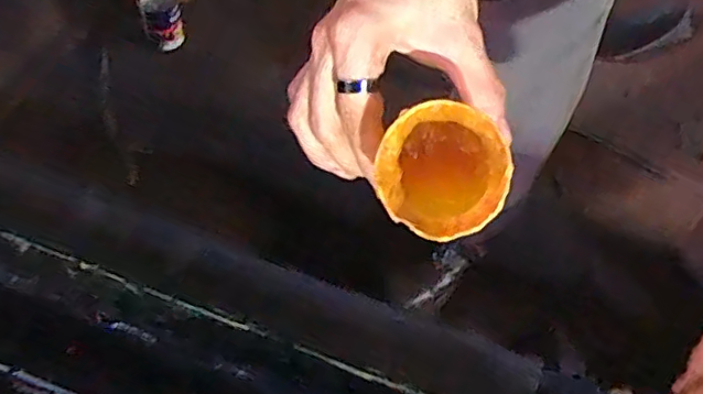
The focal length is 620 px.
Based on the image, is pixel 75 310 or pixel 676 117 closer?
pixel 75 310

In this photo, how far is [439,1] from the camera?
0.296 meters

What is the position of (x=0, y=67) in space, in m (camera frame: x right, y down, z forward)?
(-0.538, -0.198, 0.950)

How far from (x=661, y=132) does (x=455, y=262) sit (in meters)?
0.517

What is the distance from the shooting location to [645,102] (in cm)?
108.6

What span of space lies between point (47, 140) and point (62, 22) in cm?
20.4

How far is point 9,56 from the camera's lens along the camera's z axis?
3.153 ft

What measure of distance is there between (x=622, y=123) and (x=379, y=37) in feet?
2.992

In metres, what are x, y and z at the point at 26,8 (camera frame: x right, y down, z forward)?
(-0.498, -0.290, 0.952)

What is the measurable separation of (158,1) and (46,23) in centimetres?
18.1

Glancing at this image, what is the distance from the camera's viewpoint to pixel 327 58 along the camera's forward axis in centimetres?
30.3

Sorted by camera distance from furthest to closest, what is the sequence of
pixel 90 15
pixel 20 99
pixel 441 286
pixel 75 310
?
1. pixel 90 15
2. pixel 20 99
3. pixel 441 286
4. pixel 75 310

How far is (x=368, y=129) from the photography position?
29.8 centimetres

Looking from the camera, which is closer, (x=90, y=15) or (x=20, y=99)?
(x=20, y=99)

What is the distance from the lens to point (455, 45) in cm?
30.0

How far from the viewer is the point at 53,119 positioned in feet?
3.548

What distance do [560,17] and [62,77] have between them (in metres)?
0.872

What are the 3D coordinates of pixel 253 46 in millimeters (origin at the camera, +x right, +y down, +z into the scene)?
(-216, -333, 1371)

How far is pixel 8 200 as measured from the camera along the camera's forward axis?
3.498 feet

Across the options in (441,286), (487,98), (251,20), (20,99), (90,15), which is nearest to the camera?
(487,98)

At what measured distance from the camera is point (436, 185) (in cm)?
33.5

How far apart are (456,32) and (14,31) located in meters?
0.879

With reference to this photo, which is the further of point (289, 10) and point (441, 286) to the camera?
point (289, 10)
